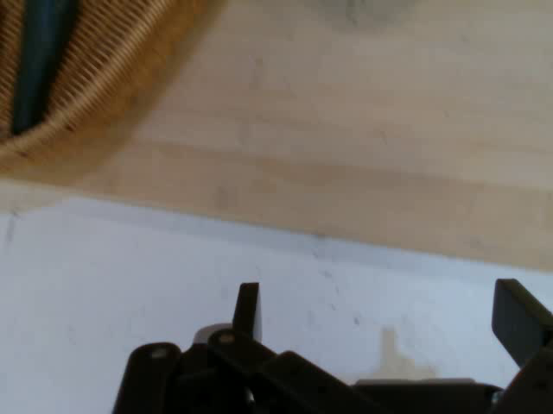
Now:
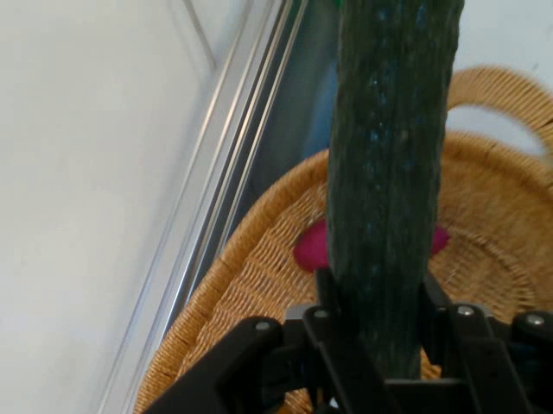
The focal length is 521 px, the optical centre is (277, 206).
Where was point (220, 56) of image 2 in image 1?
out of view
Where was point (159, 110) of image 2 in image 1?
out of view
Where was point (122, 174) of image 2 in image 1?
out of view
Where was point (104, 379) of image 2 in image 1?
out of view
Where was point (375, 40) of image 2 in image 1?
out of view
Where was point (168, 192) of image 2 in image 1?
out of view
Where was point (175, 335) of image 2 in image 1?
out of view
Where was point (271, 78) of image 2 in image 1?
out of view
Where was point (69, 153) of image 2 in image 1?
out of view
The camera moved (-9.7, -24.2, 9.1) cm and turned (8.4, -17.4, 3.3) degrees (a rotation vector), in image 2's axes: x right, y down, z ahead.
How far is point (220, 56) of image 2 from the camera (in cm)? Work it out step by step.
In image 1: out of view, so can't triangulate
Estimated depth ≈ 62.0 cm
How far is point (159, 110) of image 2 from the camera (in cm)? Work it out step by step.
In image 1: out of view, so can't triangulate
Estimated depth ≈ 55.5 cm
